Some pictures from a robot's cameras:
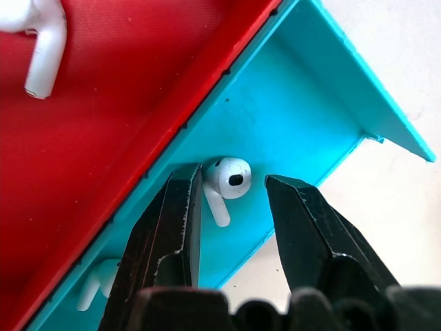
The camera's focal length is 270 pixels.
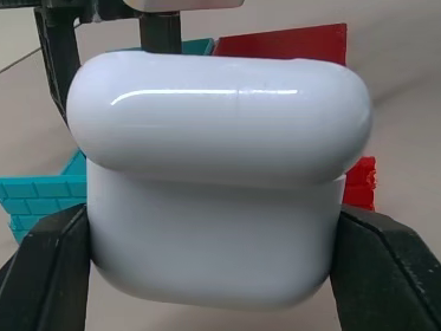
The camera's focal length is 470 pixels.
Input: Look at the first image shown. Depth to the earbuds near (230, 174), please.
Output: 9.4 cm
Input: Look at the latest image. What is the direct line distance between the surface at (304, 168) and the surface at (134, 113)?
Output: 2.7 cm
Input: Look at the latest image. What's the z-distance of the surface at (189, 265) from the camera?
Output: 8.7 cm
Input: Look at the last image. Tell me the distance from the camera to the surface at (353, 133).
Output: 7.3 cm
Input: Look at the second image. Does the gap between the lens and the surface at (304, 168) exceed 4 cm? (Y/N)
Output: Y
